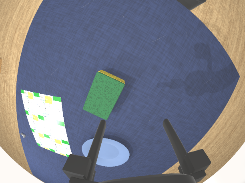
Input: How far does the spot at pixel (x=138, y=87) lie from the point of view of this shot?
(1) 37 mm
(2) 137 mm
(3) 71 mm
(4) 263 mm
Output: (4)
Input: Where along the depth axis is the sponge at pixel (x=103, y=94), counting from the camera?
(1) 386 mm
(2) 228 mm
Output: (2)
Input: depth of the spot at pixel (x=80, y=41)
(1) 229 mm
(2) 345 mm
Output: (1)
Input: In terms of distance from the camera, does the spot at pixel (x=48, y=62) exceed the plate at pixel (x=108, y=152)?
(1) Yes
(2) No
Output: (2)
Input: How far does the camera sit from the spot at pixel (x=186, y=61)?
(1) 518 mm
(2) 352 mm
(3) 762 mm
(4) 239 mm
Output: (4)
